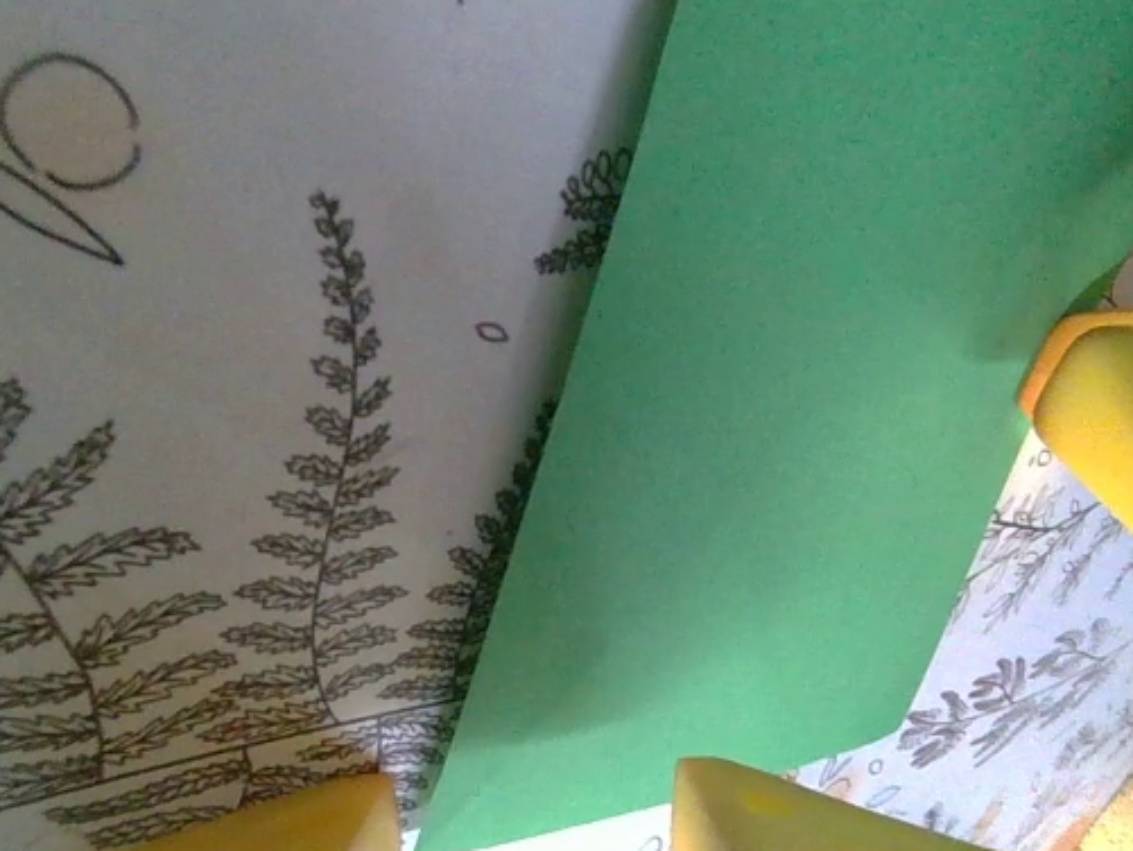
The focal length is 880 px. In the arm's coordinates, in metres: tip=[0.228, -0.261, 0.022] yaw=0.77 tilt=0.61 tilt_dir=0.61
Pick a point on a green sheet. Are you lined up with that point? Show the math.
Green sheet: at (910, 141)
Spot straight below the gripper: (498, 763)
Gap right in the picture ≈ 0.049 m
Gap up in the picture ≈ 0.061 m
Picture right, in the arm's axes = (cos(yaw), sin(yaw)) = (cos(0.77), sin(0.77)) = (0.718, 0.696)
Picture up, in the arm's axes = (-sin(yaw), cos(yaw)) = (-0.696, 0.718)
Move = gap right * picture right + gap up * picture up = 0.049 * (0.718, 0.696) + 0.061 * (-0.696, 0.718) = (-0.007, 0.078) m
New position = tip + move = (0.228, -0.261) + (-0.007, 0.078) = (0.221, -0.183) m
Distance to move = sqrt((-0.007)^2 + 0.078^2) = 0.078 m
Lined up (within 0.02 m)? 0.078 >= 0.02, so no
